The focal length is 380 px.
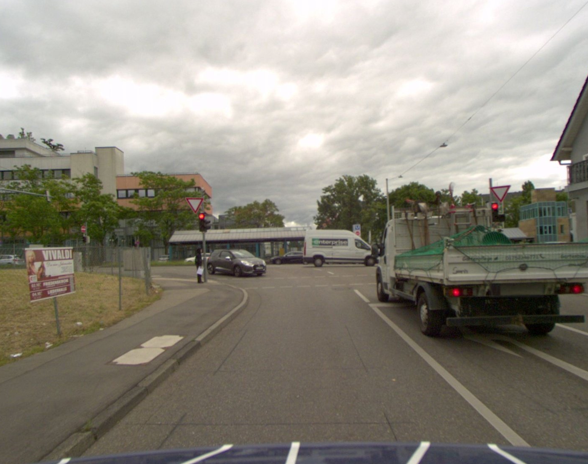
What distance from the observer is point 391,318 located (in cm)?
891

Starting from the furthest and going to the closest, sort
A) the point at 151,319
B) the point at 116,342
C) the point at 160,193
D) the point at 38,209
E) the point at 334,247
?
the point at 160,193 → the point at 38,209 → the point at 334,247 → the point at 151,319 → the point at 116,342

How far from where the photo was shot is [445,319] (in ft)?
19.5

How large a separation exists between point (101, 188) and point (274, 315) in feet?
176

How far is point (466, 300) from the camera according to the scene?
5020 millimetres

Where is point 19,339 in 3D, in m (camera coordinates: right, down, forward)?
(-4.85, 1.91, 6.70)

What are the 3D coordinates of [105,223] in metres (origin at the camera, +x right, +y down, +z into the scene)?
(-26.13, -1.09, 53.20)

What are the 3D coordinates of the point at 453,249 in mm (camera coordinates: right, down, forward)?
(3278, 373, 7878)

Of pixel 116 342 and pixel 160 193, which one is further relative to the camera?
pixel 160 193

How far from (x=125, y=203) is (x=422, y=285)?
6764 centimetres

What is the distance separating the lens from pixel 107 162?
6643 centimetres

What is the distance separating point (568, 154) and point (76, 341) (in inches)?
1000

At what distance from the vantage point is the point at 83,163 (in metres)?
64.5

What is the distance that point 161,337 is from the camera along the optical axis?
6962mm

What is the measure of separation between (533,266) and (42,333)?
8.25m

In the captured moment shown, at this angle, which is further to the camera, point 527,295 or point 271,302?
point 271,302

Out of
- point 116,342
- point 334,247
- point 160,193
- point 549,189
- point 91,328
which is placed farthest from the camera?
point 549,189

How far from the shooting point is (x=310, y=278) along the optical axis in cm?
1991

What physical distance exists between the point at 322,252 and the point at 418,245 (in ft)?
63.7

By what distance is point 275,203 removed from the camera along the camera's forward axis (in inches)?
2408

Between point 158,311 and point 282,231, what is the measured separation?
40.8 meters

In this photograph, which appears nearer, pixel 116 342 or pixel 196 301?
pixel 116 342

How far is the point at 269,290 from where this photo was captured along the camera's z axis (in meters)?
15.0
